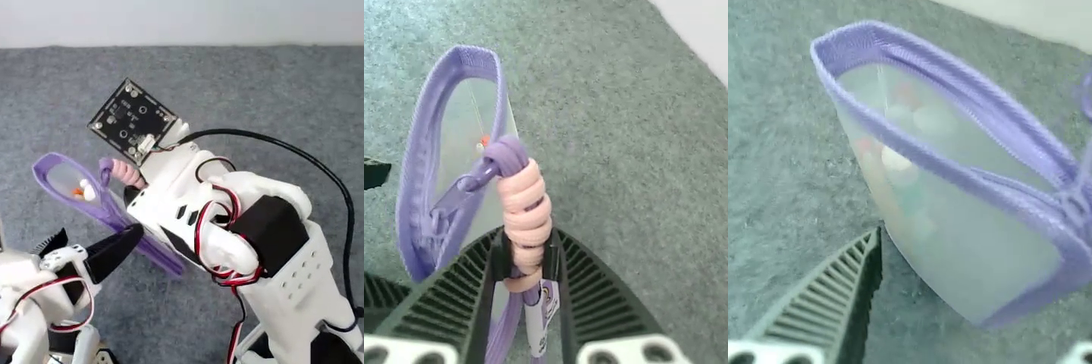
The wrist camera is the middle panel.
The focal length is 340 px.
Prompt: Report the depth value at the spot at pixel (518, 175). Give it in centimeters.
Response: 10.9 centimeters

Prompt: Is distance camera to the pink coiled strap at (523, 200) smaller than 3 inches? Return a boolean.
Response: False

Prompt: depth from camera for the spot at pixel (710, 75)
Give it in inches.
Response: 18.2 inches

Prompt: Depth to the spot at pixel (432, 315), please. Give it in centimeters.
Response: 8.6 centimeters

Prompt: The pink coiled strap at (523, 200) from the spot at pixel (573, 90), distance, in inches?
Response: 13.1 inches

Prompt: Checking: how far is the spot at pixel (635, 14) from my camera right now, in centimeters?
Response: 47.6 centimeters

